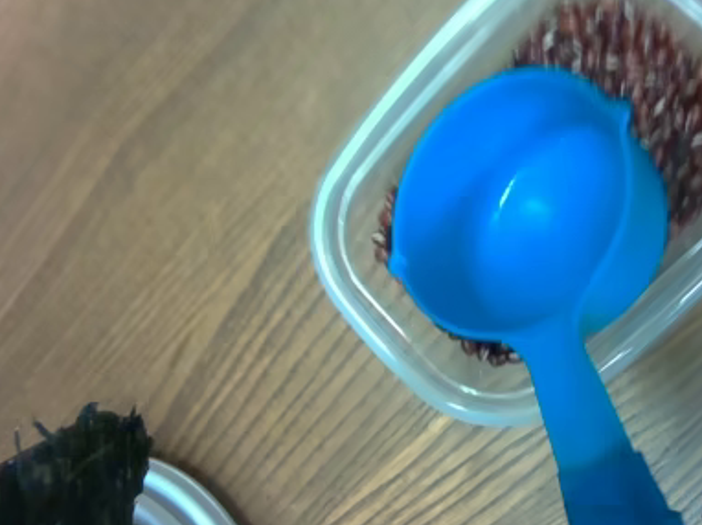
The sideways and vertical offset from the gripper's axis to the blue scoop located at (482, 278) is 14 millimeters right and 27 millimeters down.
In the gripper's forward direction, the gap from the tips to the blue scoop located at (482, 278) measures 105 millimeters.
